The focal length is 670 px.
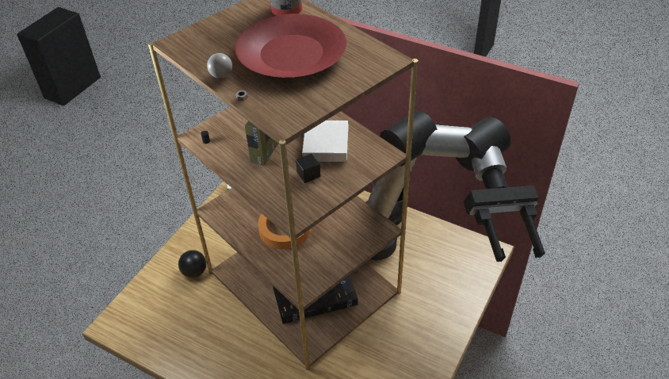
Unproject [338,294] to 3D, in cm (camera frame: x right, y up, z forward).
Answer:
(1.0, -24.0, 153.2)

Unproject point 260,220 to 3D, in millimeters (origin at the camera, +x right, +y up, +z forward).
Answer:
(-156, -66, 1412)

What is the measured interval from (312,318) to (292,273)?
21.9 centimetres

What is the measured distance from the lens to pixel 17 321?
2536 mm

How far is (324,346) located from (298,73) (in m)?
0.67

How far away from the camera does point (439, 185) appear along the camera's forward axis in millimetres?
2080

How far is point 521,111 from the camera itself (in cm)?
174.8

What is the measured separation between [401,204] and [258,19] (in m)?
0.64

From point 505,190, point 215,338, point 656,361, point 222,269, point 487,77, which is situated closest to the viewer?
point 505,190

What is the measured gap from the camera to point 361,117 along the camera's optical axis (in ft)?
6.75

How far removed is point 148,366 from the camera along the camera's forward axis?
1.46m

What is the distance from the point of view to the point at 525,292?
2.56m

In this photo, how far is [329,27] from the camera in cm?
115.1

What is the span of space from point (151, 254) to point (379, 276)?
1.43 m

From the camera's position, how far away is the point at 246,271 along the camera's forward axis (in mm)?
1619

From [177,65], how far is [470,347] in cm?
167.3

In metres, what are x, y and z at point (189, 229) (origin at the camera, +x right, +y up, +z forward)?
(-0.375, -0.103, 1.731)

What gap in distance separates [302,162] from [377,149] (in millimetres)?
158

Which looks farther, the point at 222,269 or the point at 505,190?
the point at 222,269

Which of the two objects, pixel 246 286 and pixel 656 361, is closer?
pixel 246 286

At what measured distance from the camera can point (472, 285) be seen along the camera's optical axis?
158.3cm

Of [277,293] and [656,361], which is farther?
[656,361]

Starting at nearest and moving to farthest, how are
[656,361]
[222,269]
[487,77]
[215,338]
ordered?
[215,338] → [222,269] → [487,77] → [656,361]
